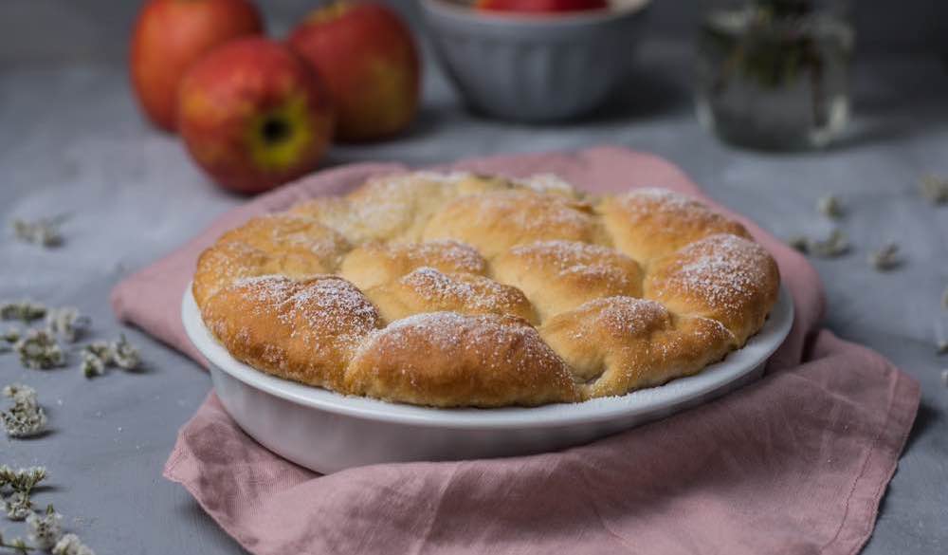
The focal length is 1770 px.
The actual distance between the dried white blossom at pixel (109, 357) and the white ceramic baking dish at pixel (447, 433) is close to 26 centimeters.
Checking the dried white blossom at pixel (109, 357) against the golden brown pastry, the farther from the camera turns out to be the dried white blossom.
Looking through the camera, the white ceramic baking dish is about 74 centimeters away.
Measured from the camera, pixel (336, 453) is 77 centimeters away.
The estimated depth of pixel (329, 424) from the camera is 76 centimeters.
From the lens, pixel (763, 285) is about 82 centimeters away.
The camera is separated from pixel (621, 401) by 75 centimeters.
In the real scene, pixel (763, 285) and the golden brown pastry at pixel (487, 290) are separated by 13 centimeters, point to point.
